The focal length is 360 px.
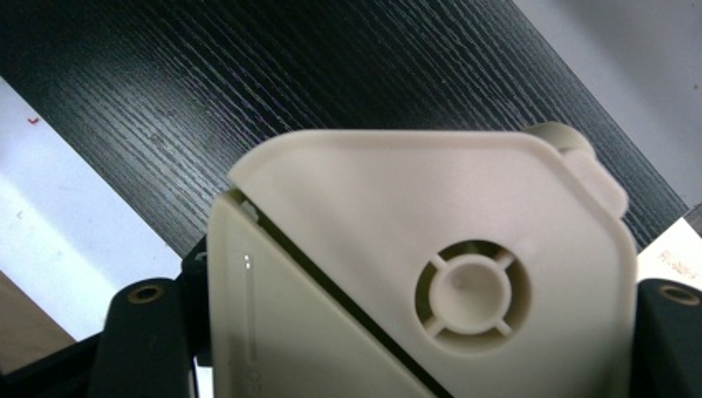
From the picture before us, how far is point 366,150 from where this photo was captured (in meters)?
0.064

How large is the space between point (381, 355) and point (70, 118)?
18.8 centimetres

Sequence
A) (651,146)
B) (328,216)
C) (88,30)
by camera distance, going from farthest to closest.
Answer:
(651,146)
(88,30)
(328,216)

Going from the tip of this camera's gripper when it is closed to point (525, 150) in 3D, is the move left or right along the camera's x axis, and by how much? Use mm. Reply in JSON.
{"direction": "right", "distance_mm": 22}

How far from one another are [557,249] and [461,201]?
19mm

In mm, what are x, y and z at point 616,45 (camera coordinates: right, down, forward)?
(273, -157, 366)

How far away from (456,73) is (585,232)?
0.407 feet

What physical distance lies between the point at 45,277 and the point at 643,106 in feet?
2.187

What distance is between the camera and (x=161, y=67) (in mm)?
169

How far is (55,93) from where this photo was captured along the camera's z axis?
6.71 inches

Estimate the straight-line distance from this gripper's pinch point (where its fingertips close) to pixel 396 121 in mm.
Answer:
74

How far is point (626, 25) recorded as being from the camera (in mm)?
364

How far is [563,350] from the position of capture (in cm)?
6.6

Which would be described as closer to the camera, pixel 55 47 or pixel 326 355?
pixel 326 355

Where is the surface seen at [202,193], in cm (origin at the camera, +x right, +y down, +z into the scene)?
(-7.1, -0.3, 17.4)

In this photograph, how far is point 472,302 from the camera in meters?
0.066

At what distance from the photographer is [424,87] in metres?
0.170

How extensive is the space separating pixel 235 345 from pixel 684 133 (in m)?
0.491

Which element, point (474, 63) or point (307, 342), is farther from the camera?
point (474, 63)

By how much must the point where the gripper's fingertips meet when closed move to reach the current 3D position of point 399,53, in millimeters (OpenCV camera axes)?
(14, -74, 56)

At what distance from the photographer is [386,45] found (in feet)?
0.550

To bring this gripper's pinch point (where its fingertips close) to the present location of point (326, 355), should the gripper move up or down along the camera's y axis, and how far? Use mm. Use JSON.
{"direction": "down", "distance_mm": 23}

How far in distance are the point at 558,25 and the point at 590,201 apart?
387 millimetres

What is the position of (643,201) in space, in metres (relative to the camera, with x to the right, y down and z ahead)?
(0.145, 0.001, 0.177)

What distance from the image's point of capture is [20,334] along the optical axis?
0.565 m

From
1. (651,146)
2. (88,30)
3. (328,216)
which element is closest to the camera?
(328,216)

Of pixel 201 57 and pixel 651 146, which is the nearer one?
pixel 201 57
